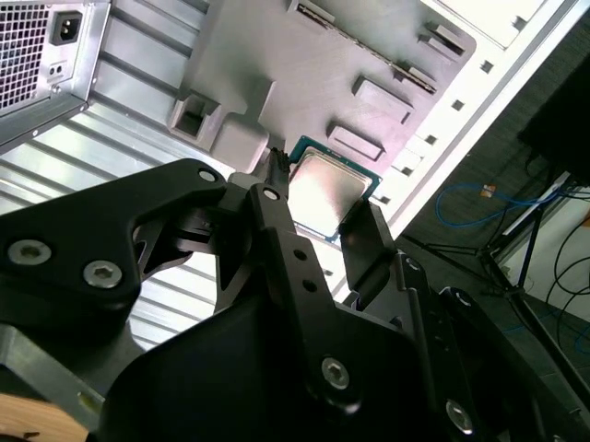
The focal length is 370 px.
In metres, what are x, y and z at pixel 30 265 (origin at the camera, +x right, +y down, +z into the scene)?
(-0.045, 0.008, 0.061)

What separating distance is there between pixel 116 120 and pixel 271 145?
157 mm

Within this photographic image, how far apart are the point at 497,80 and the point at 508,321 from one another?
1680 millimetres

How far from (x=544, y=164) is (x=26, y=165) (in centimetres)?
148.0

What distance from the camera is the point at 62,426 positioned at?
0.873 m

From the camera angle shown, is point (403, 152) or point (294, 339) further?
point (403, 152)

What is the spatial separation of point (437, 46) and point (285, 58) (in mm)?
128

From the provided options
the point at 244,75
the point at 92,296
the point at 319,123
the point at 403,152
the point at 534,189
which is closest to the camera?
the point at 92,296

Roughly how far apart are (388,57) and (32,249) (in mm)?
324

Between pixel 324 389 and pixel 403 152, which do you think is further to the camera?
pixel 403 152

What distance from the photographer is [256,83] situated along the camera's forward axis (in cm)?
33.5

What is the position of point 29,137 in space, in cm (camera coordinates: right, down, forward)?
(-20.1, -6.1, 27.5)

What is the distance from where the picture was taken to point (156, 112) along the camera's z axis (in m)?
0.357

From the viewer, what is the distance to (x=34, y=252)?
65 millimetres

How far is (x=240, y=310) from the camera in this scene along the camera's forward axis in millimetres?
79

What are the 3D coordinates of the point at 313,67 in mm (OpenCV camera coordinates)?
(18, -135, 327)

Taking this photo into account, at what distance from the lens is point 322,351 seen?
70 mm

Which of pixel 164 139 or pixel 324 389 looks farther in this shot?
pixel 164 139

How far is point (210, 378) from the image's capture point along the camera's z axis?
63 mm

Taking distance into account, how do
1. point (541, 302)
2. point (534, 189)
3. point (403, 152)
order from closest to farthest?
point (403, 152) → point (534, 189) → point (541, 302)

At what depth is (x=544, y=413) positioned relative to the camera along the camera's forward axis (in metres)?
0.089

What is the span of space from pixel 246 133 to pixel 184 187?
124mm

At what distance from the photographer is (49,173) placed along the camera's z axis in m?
0.391
